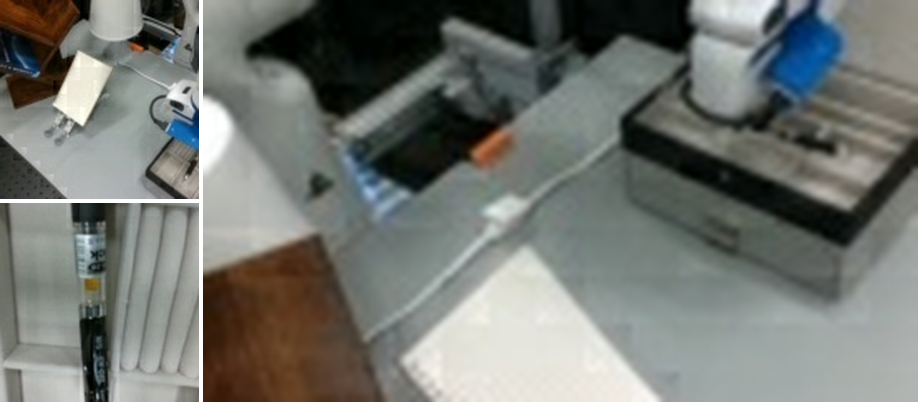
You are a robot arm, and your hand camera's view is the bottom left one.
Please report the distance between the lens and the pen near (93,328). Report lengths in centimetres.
10.0 centimetres
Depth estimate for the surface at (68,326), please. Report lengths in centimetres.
13.3 centimetres
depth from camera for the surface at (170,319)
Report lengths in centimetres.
11.4 centimetres
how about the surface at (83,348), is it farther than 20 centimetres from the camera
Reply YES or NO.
NO
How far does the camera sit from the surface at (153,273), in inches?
4.1 inches
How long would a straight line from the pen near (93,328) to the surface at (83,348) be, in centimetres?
1.1 centimetres
